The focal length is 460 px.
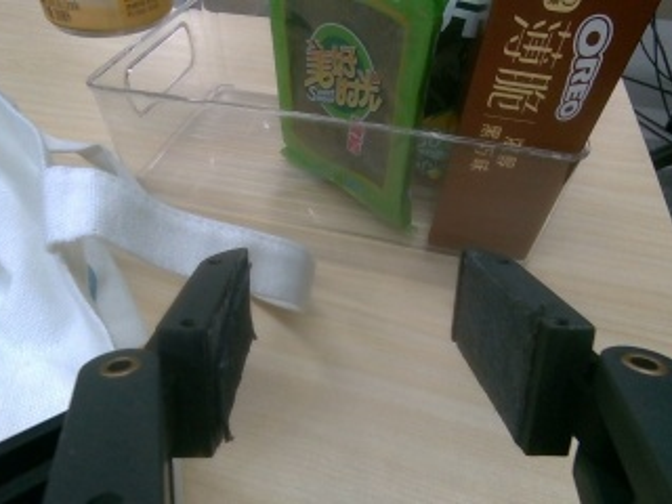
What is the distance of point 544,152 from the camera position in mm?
206

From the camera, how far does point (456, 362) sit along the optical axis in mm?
223

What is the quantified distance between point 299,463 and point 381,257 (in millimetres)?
123

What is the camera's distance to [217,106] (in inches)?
9.09

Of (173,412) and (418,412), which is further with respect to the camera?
(418,412)

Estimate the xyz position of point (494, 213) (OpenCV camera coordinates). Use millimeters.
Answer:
(81, -20, 239)

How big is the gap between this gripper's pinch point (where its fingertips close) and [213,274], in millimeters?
36

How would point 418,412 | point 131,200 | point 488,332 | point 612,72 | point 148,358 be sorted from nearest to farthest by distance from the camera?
point 148,358
point 488,332
point 131,200
point 612,72
point 418,412

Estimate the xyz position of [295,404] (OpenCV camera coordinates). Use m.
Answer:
(-0.019, 0.069, 0.206)

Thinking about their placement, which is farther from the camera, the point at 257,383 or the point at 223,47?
the point at 223,47

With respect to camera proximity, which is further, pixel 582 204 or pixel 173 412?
pixel 582 204

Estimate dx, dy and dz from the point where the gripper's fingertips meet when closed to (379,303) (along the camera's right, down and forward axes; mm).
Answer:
(20, 21, 133)

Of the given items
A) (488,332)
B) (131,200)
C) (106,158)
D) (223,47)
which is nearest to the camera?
(488,332)

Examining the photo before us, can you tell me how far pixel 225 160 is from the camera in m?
0.27

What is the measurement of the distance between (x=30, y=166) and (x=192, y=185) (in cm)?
15.3

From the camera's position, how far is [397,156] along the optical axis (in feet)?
0.74

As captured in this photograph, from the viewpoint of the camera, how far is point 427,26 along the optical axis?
181mm

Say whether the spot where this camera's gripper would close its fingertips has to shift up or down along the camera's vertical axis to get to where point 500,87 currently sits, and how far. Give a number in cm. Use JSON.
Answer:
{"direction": "up", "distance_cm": 7.5}

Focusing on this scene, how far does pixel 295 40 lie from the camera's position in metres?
0.25

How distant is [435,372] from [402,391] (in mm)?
19

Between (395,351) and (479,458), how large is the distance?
0.193 feet

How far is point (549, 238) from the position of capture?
0.28m

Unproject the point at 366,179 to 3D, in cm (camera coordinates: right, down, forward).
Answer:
(1.6, -3.9, 24.6)

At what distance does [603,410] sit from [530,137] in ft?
0.54

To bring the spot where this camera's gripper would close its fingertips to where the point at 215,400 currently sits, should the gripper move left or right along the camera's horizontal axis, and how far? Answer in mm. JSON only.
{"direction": "left", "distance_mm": 22}

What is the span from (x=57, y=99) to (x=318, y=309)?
0.31 meters

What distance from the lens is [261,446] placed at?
193 mm
